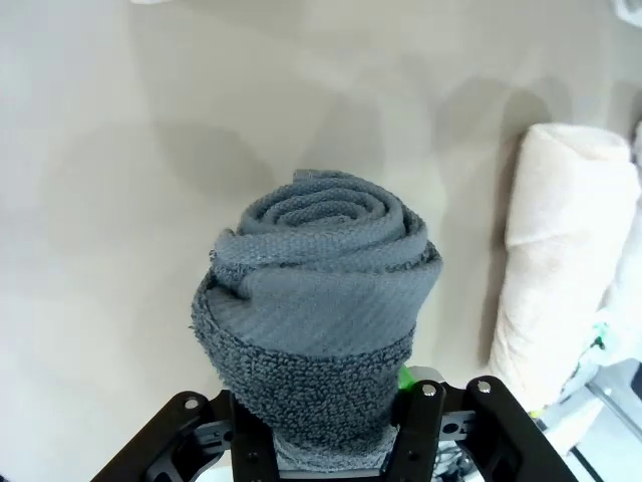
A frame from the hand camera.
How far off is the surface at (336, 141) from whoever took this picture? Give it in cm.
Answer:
16.6 cm.
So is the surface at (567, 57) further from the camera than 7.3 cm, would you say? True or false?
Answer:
True.
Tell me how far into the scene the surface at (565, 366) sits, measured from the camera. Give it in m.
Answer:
0.213 m.
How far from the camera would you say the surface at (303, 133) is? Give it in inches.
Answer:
6.3 in.
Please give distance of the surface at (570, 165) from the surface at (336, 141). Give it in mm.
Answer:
121 mm.
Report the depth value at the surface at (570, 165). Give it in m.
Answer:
0.152 m.
